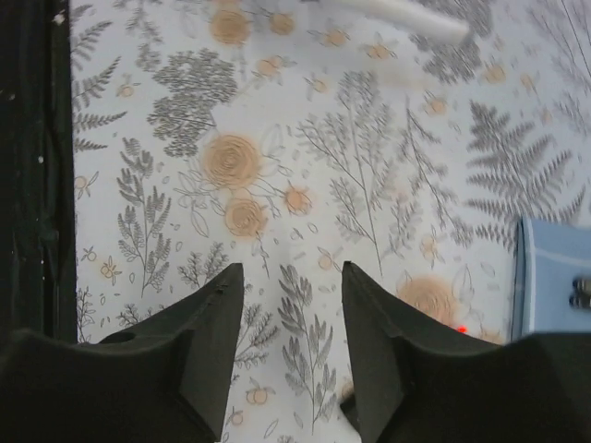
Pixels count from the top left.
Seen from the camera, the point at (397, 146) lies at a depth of 271 millimeters.
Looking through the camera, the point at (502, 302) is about 261 millimeters away.
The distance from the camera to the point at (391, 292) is 255 millimeters.
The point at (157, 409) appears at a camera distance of 62 millimeters.
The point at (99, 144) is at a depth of 253 millimeters.
